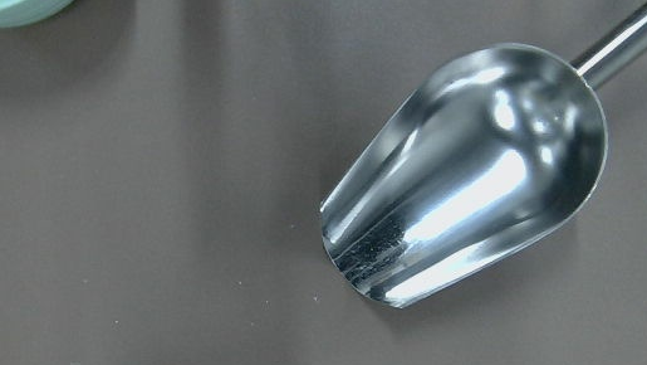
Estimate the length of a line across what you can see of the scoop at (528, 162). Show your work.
True size: about 9.7 cm
Opposite edges: (473, 51), (559, 224)
Size in the image = sqrt((559 - 473)^2 + (224 - 51)^2) = 193 px
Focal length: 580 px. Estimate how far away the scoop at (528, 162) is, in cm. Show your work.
Distance from the camera = focal length * true size / size in the image = 580 * 9.7 / 193 = 29.2 cm
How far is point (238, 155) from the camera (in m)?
0.338
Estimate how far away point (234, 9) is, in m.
0.345
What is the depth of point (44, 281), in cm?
34.2
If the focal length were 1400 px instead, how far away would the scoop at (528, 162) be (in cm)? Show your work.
Distance from the camera = focal length * true size / size in the image = 1400 * 9.7 / 193 = 70.4 cm
